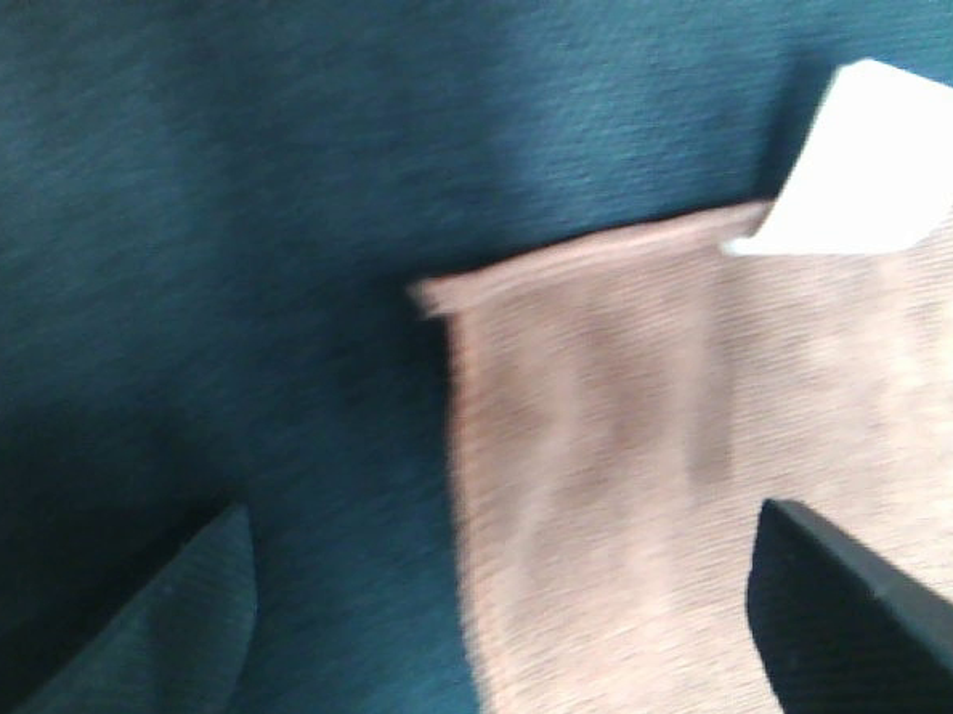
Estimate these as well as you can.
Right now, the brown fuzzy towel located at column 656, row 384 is 37mm from the gripper tips.
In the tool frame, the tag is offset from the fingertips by 59mm right, 59mm up and 20mm forward.
